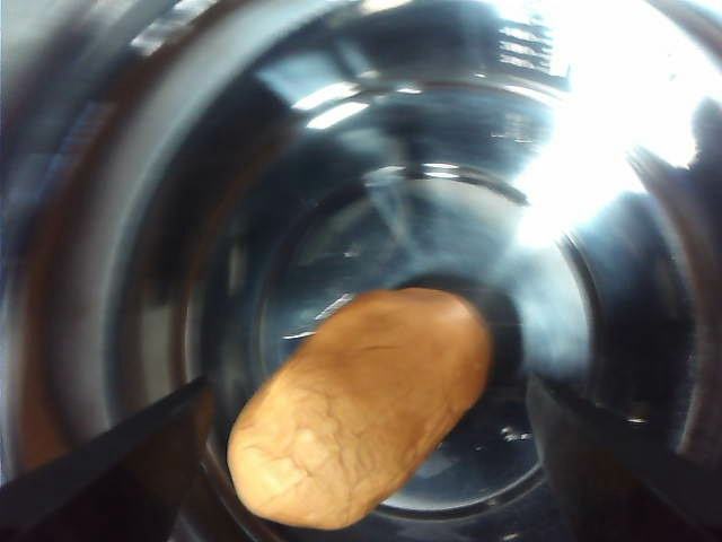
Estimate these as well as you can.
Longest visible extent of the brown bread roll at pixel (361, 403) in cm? 8.6
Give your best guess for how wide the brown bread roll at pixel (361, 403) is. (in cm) 4.6
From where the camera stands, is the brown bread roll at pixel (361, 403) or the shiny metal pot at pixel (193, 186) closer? brown bread roll
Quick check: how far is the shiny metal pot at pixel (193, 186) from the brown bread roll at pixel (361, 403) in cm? 10.1
